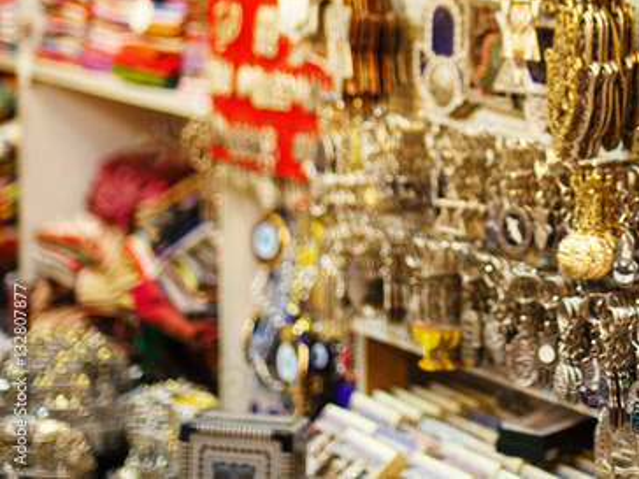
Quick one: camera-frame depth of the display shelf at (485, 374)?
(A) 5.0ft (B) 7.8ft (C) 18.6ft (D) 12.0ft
(A)
